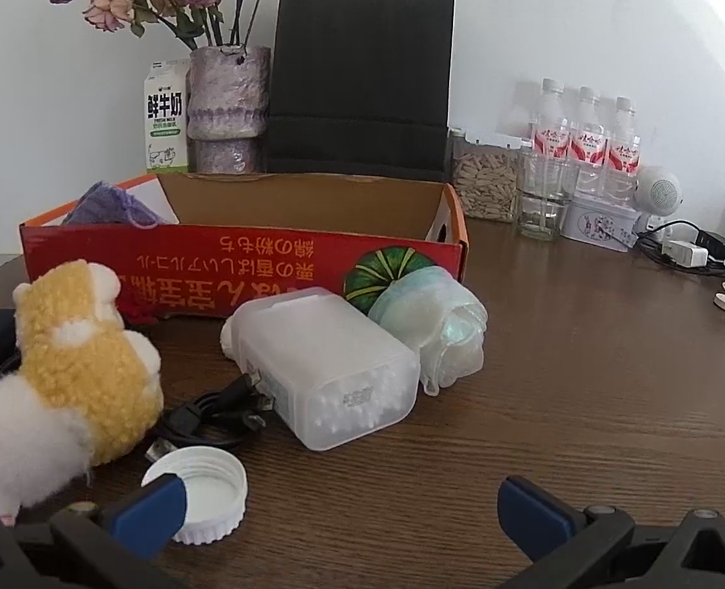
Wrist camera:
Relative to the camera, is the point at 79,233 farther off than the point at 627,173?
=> no
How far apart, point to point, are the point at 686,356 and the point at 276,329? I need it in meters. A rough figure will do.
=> 0.33m
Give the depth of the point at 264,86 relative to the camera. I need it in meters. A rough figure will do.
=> Roughly 0.69m from the viewpoint.
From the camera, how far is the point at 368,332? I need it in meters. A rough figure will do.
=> About 0.23m from the camera.
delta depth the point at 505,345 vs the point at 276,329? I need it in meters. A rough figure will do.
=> Just about 0.09m.
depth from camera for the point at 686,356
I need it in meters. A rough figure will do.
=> Approximately 0.33m.
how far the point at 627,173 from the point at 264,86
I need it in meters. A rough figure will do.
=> They're about 0.57m apart.
